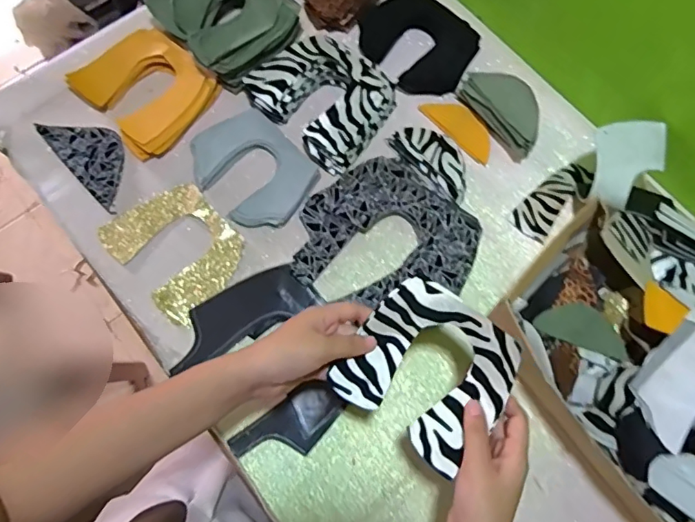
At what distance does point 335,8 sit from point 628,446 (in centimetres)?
63.0

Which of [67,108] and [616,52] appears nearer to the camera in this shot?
[616,52]

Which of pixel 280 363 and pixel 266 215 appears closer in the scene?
pixel 280 363

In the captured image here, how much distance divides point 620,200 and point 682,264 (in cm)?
10.0

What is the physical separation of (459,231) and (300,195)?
19.3 centimetres

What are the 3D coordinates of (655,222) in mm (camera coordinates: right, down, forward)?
(354, -44, 572)

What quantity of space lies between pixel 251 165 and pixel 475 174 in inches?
11.22

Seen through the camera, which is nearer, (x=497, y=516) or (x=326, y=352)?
(x=497, y=516)

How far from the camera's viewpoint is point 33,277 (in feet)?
4.381

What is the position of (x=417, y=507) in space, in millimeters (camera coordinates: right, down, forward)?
(73, 252, 531)

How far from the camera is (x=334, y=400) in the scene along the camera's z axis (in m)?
0.550

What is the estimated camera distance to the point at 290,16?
66.2 cm

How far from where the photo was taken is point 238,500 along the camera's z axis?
23.42 inches

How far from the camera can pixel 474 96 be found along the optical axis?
2.113 ft

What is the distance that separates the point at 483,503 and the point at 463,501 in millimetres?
15

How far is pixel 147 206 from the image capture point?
2.069 feet

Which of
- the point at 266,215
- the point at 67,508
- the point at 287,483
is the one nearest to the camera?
the point at 67,508

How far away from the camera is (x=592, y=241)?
58.5 centimetres

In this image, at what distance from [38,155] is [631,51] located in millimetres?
706

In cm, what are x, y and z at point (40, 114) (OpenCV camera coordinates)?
(-38.0, -18.2, 66.0)

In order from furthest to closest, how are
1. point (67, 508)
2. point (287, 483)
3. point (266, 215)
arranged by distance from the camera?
1. point (266, 215)
2. point (287, 483)
3. point (67, 508)

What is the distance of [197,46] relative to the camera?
2.064ft

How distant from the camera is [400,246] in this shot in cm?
61.3
